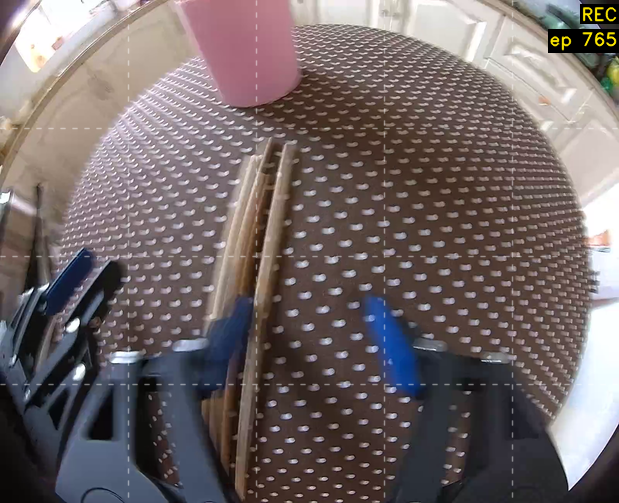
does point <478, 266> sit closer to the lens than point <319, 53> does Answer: Yes.
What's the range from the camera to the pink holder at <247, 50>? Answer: 125 mm.
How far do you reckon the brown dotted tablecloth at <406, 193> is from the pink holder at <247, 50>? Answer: 148 mm.
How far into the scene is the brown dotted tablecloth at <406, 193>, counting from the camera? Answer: 141 mm.
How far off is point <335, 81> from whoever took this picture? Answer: 180 mm.
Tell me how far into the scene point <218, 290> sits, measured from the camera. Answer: 128 mm.
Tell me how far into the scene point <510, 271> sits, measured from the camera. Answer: 119 mm.
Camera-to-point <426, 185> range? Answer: 142 mm.
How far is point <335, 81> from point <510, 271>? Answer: 209 mm.
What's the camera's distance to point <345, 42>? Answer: 208 mm.
